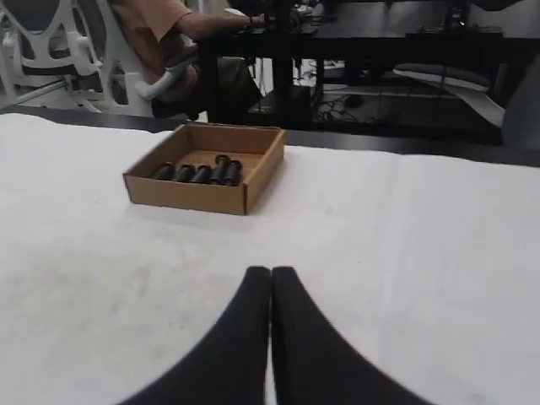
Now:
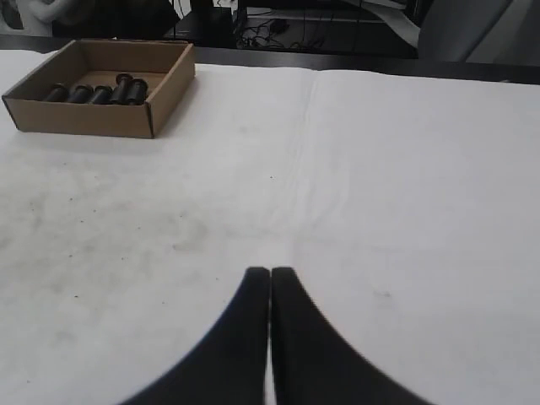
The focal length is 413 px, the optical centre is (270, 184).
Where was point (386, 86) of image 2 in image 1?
[472, 173]
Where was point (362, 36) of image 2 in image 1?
[440, 112]
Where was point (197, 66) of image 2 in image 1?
[285, 147]
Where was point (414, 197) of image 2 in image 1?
[509, 294]
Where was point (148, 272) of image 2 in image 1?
hidden
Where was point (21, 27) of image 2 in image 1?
[126, 102]
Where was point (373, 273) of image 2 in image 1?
[466, 375]
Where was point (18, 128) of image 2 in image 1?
[131, 201]
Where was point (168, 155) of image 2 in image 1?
[258, 232]
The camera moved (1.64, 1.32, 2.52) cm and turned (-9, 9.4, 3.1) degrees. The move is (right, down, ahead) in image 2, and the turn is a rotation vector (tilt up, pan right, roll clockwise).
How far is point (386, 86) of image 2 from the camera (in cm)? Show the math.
In image 1: (472, 173)
Lens distortion: small
With the camera's turn undone = (472, 173) rotated by (9, -9.4, -3.1) degrees = (394, 101)
Parallax in y = 101 - 86 = 15 px
Pixels from centre = 101 - 184 = -83 px
Depth = (focal length · move down - pixels from centre · move ahead) / parallax = (413 · 1.32 - (-83) · 2.52) / 15 = (545.16 - (-209.16)) / 15 = 754.32 / 15 = 50.3 cm
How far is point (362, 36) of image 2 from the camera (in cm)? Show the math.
In image 1: (440, 112)
Lens distortion: small
With the camera's turn undone = (440, 112) rotated by (9, -9.4, -3.1) degrees = (365, 41)
Parallax in y = 41 - 36 = 5 px, too small to triangulate
Depth ≈ 234.5 cm
